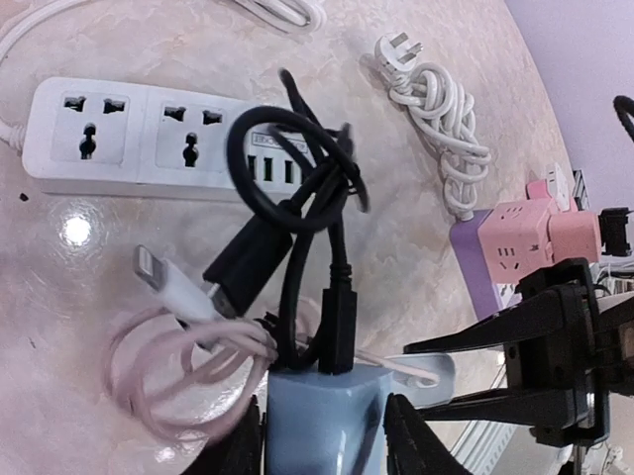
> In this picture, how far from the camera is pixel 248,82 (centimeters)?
20.6 cm.
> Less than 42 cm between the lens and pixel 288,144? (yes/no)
Yes.
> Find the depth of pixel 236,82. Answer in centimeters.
20.2 cm.
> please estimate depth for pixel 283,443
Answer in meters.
0.081 m.
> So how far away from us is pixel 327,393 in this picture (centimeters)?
8.0 cm.
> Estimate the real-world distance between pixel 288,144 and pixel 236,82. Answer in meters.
0.062 m.
